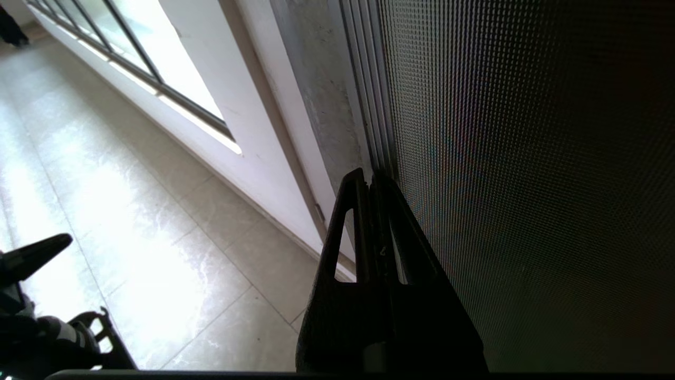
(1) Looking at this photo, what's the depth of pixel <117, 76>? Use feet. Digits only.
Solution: 9.4
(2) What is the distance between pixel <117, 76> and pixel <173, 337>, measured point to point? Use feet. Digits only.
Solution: 7.8
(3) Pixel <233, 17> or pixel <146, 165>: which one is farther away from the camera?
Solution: pixel <146, 165>
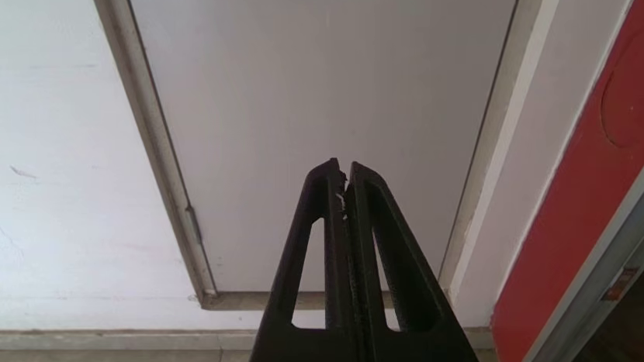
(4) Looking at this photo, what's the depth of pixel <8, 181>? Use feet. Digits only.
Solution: 2.8
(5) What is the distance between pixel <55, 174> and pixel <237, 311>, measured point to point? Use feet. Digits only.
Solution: 1.7
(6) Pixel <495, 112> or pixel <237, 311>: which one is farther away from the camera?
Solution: pixel <237, 311>
